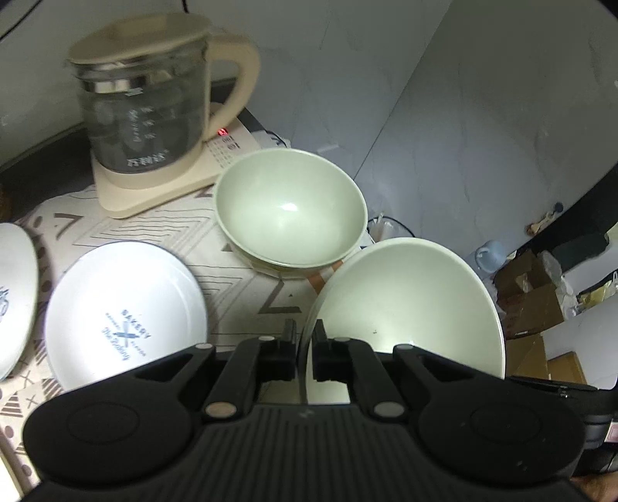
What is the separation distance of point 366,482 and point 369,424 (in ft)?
0.06

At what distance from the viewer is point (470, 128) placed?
65.6cm

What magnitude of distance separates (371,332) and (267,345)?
12.2 cm

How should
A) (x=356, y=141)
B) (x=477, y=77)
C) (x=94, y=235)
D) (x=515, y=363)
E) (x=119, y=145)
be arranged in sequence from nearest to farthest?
(x=119, y=145), (x=94, y=235), (x=477, y=77), (x=515, y=363), (x=356, y=141)

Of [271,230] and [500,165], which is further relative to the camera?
[500,165]

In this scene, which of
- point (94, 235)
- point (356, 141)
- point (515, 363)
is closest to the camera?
point (94, 235)

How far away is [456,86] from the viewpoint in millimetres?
622

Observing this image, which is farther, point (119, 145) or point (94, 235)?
point (94, 235)

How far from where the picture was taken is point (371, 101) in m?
0.74

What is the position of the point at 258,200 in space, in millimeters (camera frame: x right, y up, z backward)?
(-53, 66, -330)

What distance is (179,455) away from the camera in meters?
0.04

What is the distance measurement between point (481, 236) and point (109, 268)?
3.045ft

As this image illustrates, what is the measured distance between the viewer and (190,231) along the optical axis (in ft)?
1.03

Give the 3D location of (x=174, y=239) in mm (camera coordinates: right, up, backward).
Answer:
(-146, 20, -303)

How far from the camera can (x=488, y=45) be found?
0.47 meters

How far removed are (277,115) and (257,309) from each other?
469mm

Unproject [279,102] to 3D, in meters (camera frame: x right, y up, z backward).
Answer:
(-0.053, 0.328, -0.551)

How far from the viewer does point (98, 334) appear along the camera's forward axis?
0.755 feet

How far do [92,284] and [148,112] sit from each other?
18.1cm

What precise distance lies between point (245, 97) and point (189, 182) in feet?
0.42

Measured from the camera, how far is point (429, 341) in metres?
0.20

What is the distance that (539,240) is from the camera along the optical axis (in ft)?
3.73

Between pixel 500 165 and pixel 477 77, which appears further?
pixel 500 165
